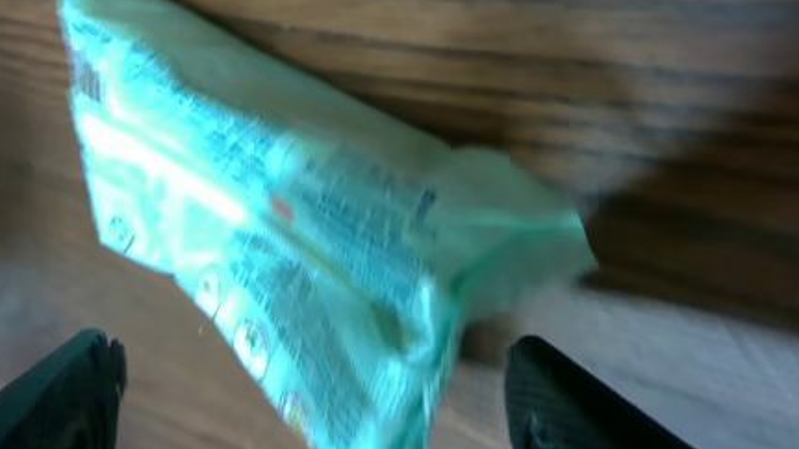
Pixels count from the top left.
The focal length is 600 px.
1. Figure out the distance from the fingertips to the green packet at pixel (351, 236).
approximately 0.9 in
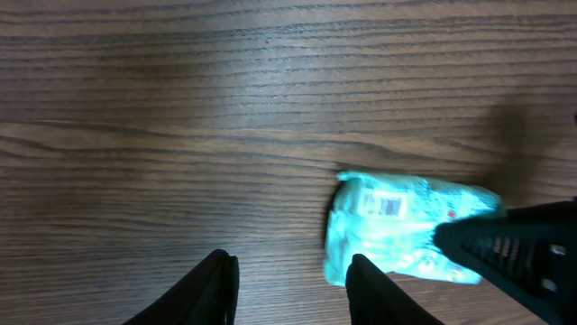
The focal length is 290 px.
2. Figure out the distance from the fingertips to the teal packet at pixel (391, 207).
approximately 4.5 in
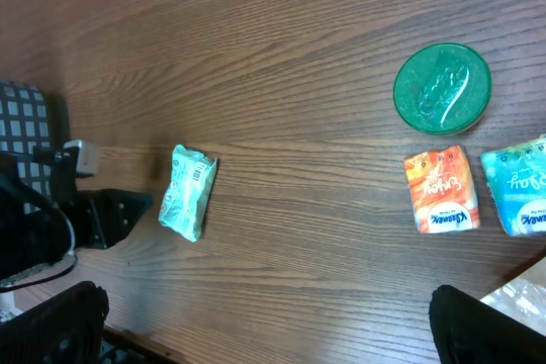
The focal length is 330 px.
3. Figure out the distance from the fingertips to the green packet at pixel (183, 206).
approximately 16.1 in
